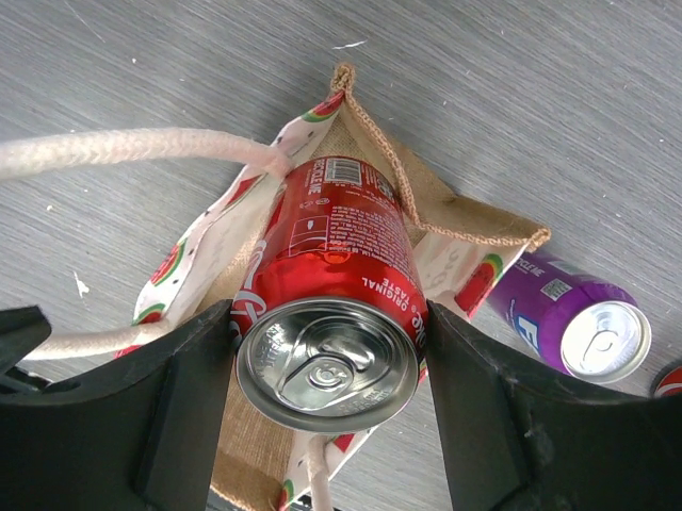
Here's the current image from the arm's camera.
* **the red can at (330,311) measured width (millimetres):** 55
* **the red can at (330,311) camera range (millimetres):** 110
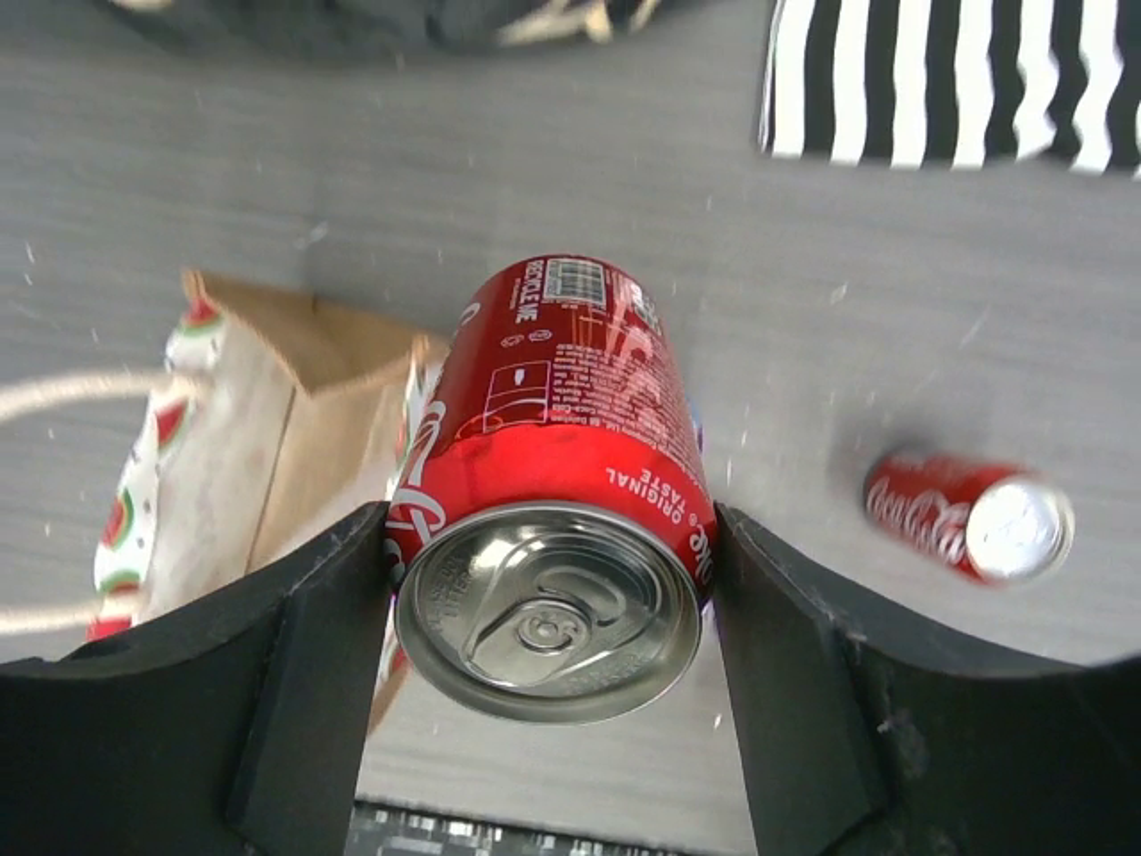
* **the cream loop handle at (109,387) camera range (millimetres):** 460
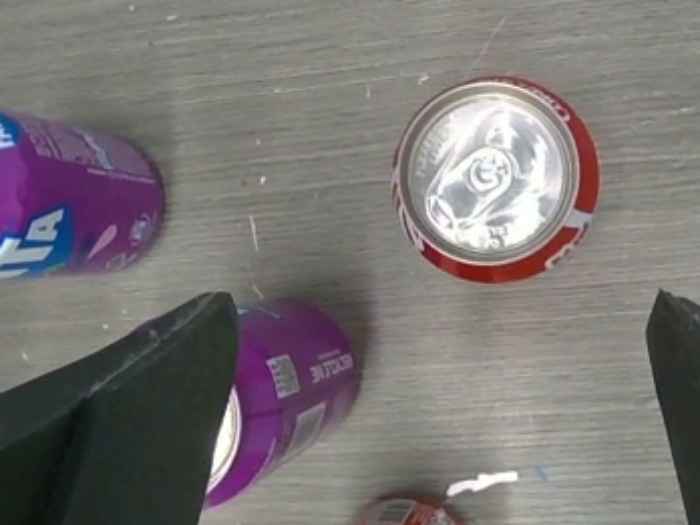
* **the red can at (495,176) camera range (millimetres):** 231
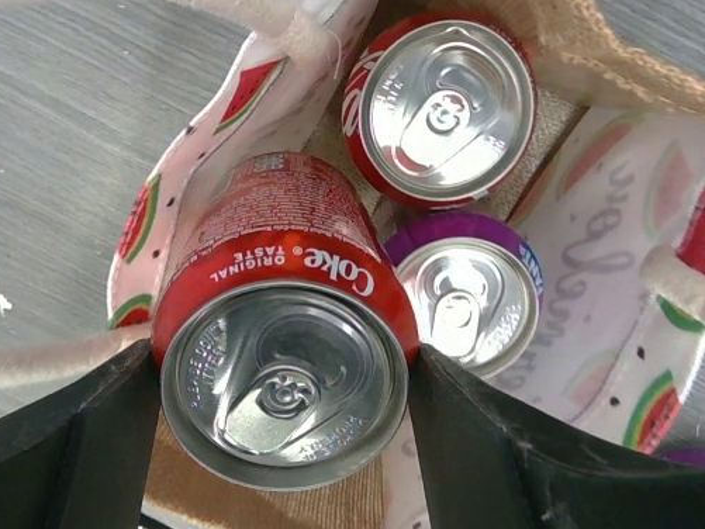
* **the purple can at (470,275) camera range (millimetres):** 188
